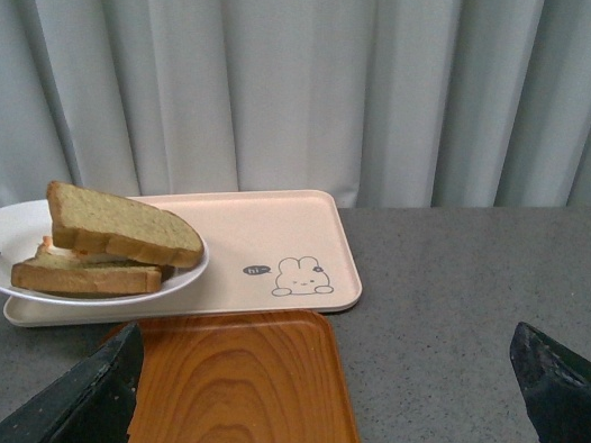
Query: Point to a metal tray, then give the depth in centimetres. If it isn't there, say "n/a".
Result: n/a
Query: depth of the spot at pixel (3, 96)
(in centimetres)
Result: I'd estimate 56.8 centimeters.
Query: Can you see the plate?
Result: yes
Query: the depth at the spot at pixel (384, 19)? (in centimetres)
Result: Around 57.1 centimeters.
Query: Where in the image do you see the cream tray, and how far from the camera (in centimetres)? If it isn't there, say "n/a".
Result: (258, 238), 58.8 centimeters
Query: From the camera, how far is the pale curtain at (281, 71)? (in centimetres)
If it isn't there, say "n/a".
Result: Around 58.3 centimeters.
